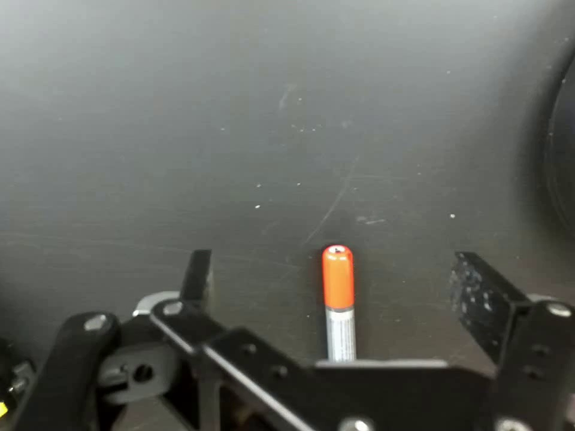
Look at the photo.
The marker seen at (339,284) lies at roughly 26.9cm from the camera.
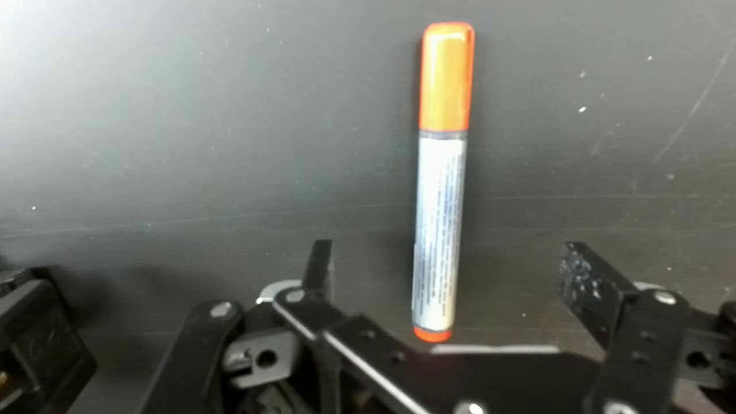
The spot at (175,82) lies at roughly 16.8cm from the camera.
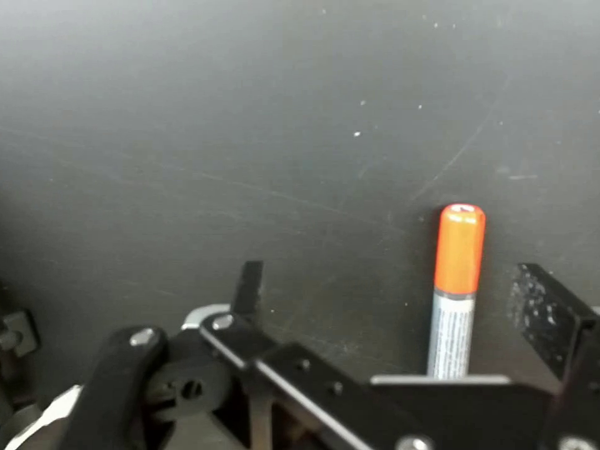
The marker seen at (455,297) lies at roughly 19.3cm from the camera.
